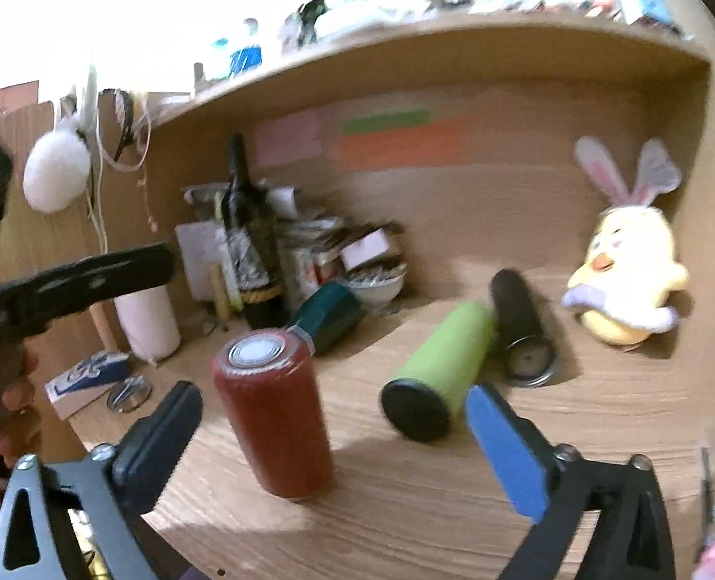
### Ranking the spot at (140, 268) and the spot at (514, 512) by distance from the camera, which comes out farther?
spot at (514, 512)

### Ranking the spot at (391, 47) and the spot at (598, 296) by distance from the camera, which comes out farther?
spot at (598, 296)

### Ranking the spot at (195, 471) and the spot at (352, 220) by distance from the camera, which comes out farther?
spot at (352, 220)

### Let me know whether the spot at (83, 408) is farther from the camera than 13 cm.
yep

